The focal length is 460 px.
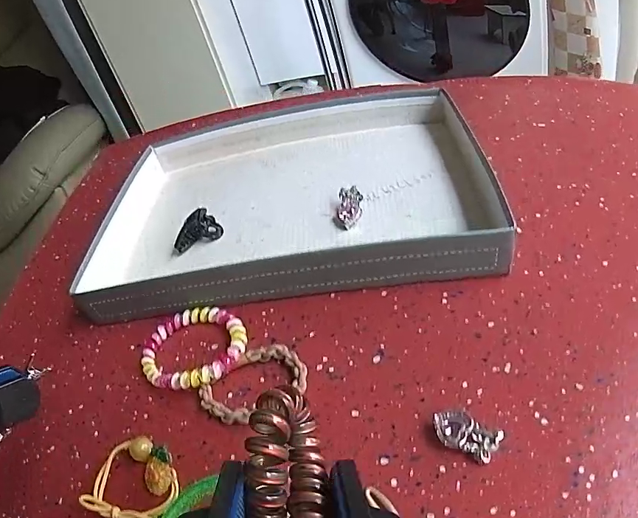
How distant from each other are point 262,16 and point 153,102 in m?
0.417

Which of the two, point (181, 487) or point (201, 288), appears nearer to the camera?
point (181, 487)

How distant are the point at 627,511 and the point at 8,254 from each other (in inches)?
45.99

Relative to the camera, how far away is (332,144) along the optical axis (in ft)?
1.346

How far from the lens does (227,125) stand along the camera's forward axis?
423 millimetres

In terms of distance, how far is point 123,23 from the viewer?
893mm

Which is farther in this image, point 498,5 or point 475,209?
point 498,5

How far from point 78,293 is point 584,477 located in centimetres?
31.7

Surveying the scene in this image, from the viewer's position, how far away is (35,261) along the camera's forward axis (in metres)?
0.406

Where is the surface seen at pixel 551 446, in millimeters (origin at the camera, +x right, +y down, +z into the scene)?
(111, 81, 179)

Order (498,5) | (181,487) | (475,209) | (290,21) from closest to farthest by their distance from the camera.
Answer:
1. (181,487)
2. (475,209)
3. (498,5)
4. (290,21)

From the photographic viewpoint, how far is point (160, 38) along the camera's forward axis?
926 mm

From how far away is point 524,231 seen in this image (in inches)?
11.24

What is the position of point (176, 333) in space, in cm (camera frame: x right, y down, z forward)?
(-9.2, 4.6, 28.0)

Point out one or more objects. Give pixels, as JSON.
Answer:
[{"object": "brown spiral hair tie", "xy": [287, 486]}]

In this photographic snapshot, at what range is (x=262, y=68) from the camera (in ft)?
4.267

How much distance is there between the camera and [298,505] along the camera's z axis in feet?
0.307

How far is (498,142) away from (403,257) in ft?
0.632
